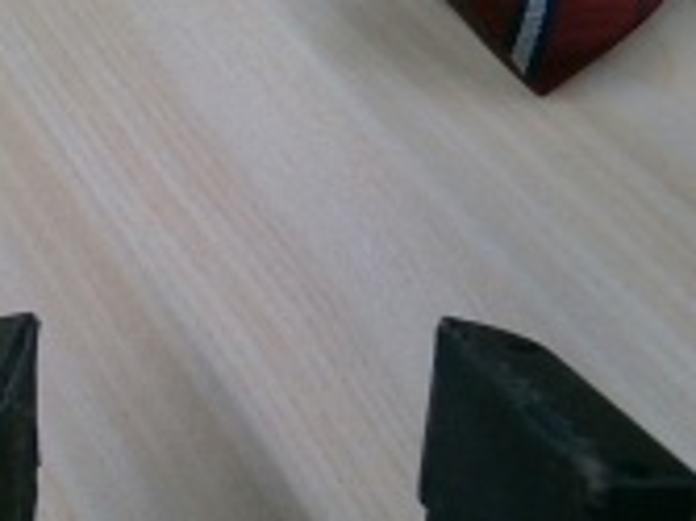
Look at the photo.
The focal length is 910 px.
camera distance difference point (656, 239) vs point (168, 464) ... 0.028 meters
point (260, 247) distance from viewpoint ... 0.162 meters
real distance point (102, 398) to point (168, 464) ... 0.016 meters
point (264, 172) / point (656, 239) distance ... 0.069 meters
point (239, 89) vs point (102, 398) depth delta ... 0.026 meters
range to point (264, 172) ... 0.168 meters
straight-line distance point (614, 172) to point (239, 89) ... 0.069 meters
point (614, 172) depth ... 0.177 meters
